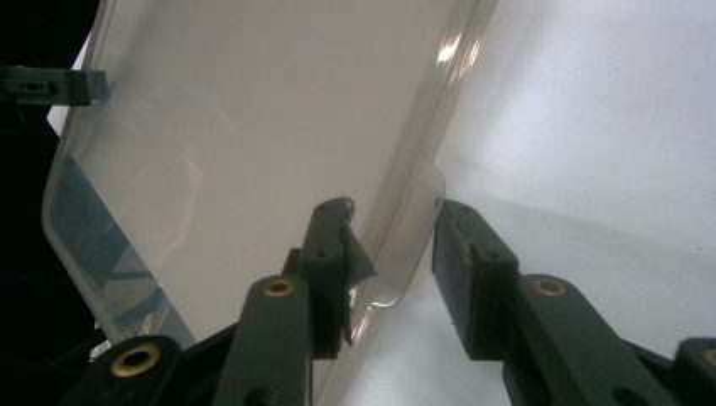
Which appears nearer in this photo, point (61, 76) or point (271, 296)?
point (271, 296)

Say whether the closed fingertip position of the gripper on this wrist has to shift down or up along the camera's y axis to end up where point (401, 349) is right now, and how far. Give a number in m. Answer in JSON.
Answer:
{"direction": "down", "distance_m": 0.035}

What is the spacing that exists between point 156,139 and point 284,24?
4.49 inches

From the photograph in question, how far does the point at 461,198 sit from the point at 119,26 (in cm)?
35.8

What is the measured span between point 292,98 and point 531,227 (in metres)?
0.115

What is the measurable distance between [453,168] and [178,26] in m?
0.238

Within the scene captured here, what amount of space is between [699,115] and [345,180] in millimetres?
100

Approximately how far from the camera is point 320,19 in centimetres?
17.0

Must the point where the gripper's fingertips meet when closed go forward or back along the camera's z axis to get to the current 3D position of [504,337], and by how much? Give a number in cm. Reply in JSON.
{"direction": "back", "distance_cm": 4.1}

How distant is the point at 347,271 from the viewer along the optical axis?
0.265 ft

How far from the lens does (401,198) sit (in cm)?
10.5

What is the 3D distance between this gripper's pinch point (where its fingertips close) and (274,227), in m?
0.059

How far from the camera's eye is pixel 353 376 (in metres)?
0.116

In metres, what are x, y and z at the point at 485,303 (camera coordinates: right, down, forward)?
(0.025, 0.019, 0.071)

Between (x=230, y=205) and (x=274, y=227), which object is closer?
(x=274, y=227)

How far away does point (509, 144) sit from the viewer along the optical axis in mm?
107

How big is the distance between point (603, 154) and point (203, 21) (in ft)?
0.787

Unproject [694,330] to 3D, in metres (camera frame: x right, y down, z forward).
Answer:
(0.071, 0.026, 0.076)

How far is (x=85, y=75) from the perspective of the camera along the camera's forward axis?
24.1 cm

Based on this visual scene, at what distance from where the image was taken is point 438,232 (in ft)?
0.306

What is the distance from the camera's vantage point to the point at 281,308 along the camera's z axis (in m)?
0.064

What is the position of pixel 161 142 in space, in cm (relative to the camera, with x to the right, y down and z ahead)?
(-12.1, -3.8, 22.7)

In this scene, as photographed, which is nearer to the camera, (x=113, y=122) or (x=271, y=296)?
(x=271, y=296)

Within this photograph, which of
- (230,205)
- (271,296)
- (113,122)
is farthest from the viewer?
(113,122)

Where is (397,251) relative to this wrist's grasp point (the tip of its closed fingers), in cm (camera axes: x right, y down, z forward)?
(0.2, 0.5, -1.1)

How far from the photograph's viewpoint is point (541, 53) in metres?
0.108

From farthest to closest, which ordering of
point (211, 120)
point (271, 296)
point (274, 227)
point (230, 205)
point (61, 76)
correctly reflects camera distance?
point (61, 76) > point (211, 120) > point (230, 205) > point (274, 227) > point (271, 296)
